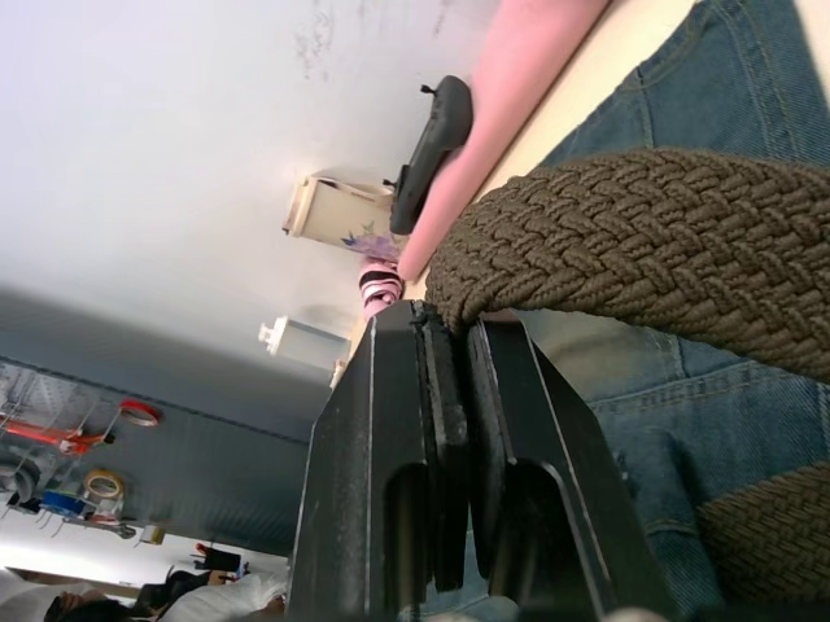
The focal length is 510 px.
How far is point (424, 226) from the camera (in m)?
0.652
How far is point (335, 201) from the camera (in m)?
0.760
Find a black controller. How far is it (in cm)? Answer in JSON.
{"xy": [436, 141], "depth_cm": 56.3}
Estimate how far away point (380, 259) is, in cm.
80.5
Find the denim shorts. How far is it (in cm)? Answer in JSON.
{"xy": [739, 77], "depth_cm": 23.5}
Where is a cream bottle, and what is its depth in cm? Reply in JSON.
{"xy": [331, 207], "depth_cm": 75.8}
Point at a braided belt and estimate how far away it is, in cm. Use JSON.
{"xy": [647, 246], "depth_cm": 6.8}
